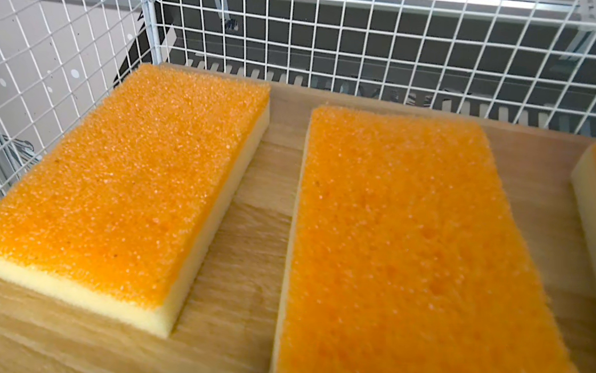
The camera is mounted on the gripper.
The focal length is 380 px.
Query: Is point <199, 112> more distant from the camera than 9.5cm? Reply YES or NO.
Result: YES
